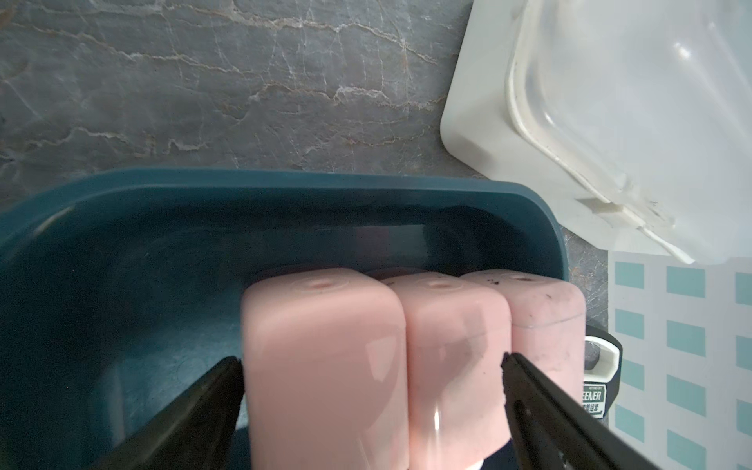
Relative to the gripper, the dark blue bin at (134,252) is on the left.
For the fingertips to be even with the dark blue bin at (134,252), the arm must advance 0.037 m.
